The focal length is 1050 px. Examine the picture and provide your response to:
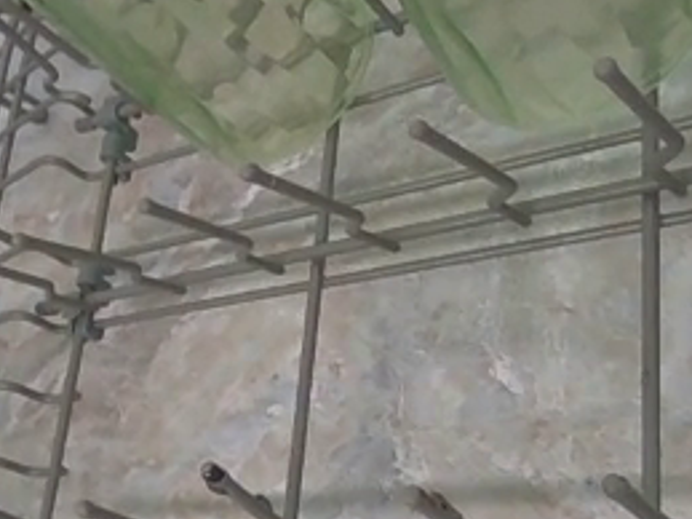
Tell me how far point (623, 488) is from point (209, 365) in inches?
7.05

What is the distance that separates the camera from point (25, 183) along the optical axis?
20.59 inches

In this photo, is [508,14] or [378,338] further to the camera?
[378,338]

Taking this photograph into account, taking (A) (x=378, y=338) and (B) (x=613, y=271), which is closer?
(B) (x=613, y=271)

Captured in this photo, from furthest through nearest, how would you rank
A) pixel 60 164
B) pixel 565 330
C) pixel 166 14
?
1. pixel 60 164
2. pixel 565 330
3. pixel 166 14

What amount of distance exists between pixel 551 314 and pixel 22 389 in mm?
233

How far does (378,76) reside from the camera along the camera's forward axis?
1.374ft

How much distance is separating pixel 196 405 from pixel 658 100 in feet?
0.64

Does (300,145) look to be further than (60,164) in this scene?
No

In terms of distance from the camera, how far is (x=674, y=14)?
0.973 feet

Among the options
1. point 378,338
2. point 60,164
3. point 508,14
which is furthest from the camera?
point 60,164

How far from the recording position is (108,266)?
0.41m

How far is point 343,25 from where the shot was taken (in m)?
0.35

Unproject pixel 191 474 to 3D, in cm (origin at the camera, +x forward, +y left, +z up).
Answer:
(38.4, 5.8, -8.1)

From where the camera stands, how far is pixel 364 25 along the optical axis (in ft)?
1.20

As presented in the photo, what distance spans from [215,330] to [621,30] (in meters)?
0.19

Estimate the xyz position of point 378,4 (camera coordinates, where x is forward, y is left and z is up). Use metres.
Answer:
(0.365, -0.010, 0.085)

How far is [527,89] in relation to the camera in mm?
302

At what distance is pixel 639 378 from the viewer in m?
0.31

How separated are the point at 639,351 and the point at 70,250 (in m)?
0.22

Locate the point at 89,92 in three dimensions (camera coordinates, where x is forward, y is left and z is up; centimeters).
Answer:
(52.7, 12.9, 8.3)

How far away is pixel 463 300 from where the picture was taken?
1.161 ft

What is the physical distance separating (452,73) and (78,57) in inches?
11.19
